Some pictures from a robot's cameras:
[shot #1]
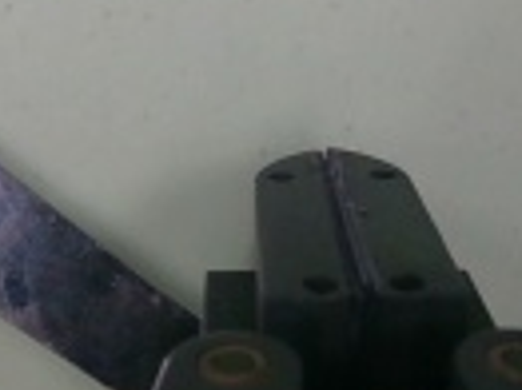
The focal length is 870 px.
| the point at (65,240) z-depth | 111 mm. |
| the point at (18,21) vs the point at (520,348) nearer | The point at (520,348). |
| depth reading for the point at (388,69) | 118 mm. |
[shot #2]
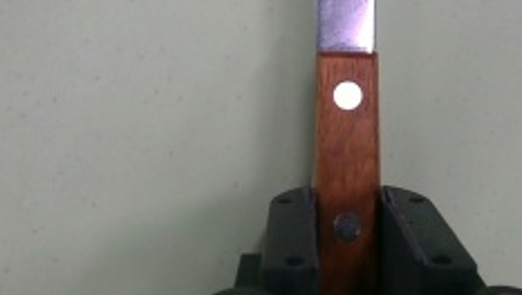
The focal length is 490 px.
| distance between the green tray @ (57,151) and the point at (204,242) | 36 mm. |
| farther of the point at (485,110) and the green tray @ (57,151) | The point at (485,110). |
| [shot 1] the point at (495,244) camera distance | 122 mm. |
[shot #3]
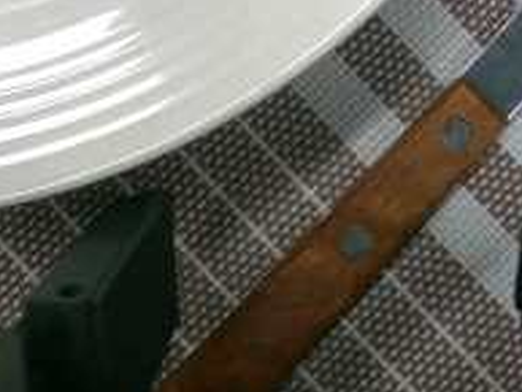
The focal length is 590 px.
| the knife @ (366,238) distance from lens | 109 mm. |
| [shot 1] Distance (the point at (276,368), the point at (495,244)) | 61 mm. |
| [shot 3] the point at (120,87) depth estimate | 89 mm. |
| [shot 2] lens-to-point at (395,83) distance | 130 mm. |
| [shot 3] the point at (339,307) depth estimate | 110 mm. |
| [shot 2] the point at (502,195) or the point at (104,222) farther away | The point at (502,195). |
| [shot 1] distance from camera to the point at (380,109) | 119 mm. |
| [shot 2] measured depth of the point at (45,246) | 102 mm. |
